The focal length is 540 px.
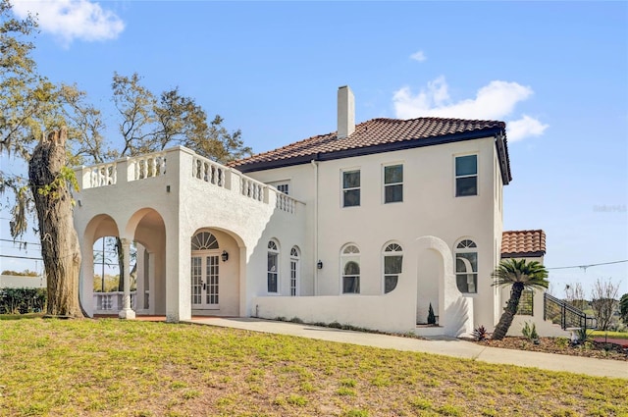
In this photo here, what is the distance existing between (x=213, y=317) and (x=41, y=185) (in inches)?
243

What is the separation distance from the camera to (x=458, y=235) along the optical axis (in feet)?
60.1

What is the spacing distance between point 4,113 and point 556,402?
871 inches

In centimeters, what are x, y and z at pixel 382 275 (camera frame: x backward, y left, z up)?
(-1953, -247, -242)

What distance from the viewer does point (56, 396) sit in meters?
7.63

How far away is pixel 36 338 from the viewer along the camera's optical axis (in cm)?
1073

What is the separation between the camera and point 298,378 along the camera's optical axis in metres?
8.87

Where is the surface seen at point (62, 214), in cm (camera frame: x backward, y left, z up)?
(-1440, 672, -16)

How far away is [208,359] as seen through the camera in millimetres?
9750

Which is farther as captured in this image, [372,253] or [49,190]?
[372,253]

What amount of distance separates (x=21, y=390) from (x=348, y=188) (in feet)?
47.4

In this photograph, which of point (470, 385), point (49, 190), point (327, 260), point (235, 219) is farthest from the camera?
point (327, 260)

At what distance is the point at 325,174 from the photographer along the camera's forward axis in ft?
69.3

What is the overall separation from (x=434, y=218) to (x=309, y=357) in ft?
32.4

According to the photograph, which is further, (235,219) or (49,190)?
(235,219)

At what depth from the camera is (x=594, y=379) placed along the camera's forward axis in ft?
32.2

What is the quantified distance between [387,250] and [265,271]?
14.9ft

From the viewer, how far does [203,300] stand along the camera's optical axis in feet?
61.2

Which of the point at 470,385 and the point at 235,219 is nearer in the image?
the point at 470,385

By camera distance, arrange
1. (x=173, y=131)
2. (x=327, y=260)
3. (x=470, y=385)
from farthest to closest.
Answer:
(x=173, y=131), (x=327, y=260), (x=470, y=385)

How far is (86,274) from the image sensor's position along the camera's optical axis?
1722 centimetres

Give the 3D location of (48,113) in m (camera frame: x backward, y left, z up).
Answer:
(-22.92, 11.28, 4.05)

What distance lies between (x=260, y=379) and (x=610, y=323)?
26.0 m
